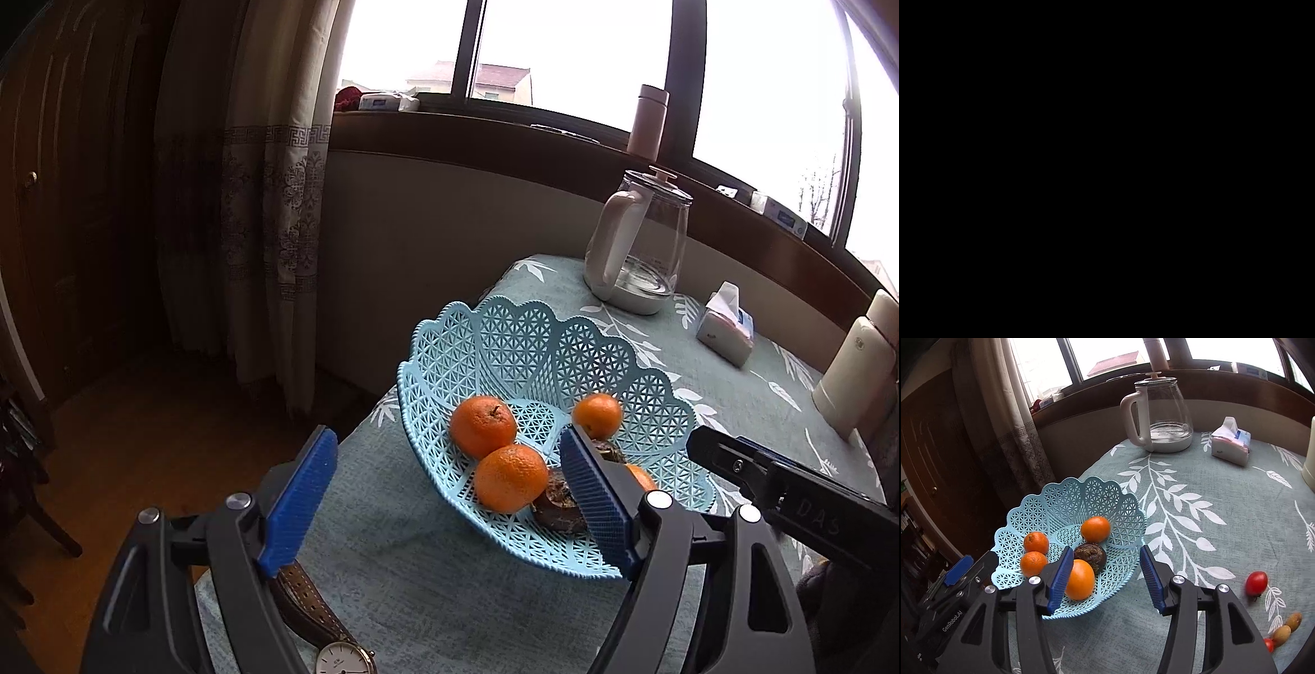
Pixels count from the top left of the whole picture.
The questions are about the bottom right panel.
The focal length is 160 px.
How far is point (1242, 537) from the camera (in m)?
0.158
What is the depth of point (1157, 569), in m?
0.087
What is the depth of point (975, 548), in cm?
116.6
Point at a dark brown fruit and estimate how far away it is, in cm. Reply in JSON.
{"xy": [1091, 555], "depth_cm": 18.7}
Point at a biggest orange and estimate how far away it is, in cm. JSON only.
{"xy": [1080, 579], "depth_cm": 14.7}
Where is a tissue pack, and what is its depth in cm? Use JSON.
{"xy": [1231, 443], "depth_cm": 24.6}
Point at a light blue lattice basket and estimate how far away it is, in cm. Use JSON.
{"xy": [1108, 498], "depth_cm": 24.8}
